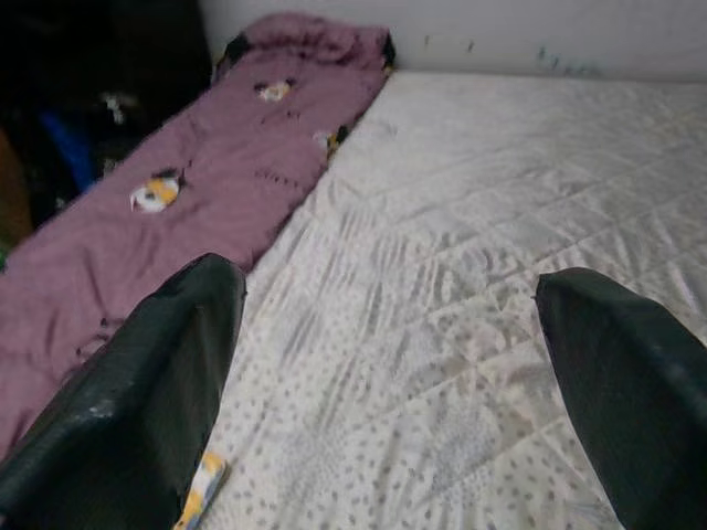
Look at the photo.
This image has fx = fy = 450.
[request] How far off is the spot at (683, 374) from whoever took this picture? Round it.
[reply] 6 cm or so.
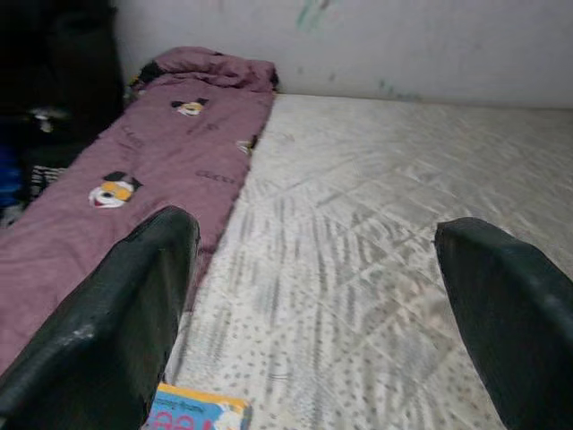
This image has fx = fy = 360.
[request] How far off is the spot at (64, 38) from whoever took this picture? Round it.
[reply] 98 cm or so.
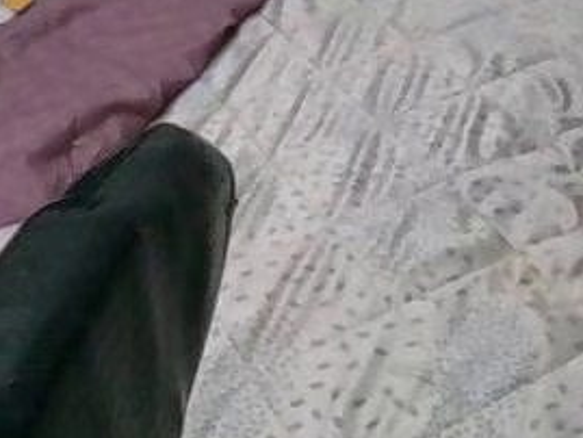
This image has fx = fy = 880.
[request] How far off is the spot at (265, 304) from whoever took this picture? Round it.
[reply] 60 cm or so.
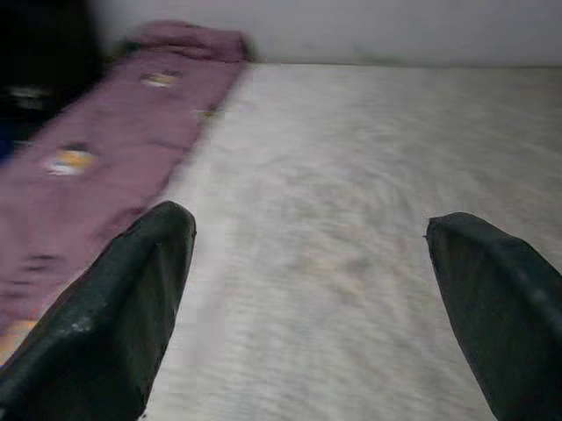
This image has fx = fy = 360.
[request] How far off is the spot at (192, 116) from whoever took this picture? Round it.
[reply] 94 cm or so.
